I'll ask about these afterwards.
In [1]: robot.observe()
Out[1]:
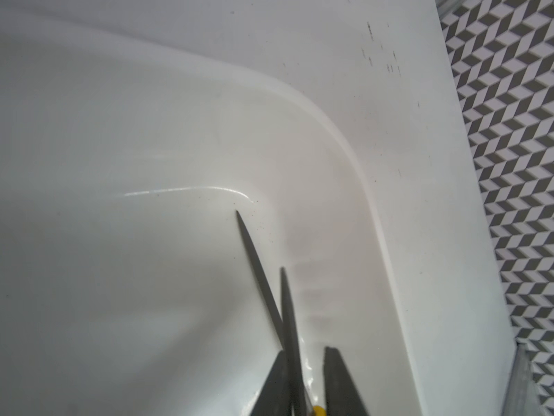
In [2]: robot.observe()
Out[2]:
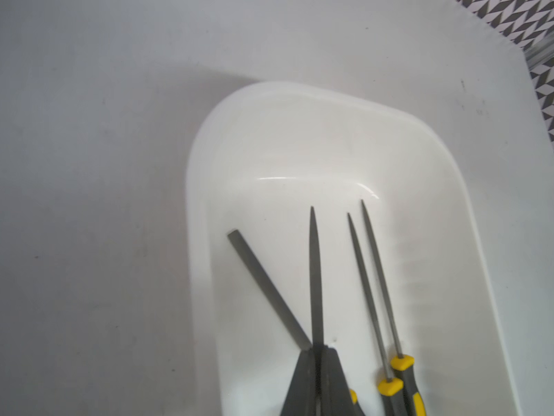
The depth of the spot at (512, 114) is 0.380 metres.
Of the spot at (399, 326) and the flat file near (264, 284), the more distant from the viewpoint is the spot at (399, 326).
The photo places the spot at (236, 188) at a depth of 0.156 metres.
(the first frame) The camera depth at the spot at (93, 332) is 0.093 metres.
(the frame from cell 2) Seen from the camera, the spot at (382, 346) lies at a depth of 0.164 metres.
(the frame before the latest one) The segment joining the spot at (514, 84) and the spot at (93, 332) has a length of 0.706 metres.
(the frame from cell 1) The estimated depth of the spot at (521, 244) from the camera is 0.460 metres.
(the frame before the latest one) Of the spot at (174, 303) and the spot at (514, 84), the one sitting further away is the spot at (514, 84).
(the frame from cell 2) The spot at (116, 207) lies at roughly 0.134 metres from the camera.
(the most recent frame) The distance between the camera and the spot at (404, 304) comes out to 0.182 metres.
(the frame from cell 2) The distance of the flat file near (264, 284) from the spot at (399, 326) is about 0.123 metres.
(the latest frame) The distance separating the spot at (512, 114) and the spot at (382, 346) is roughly 0.484 metres.
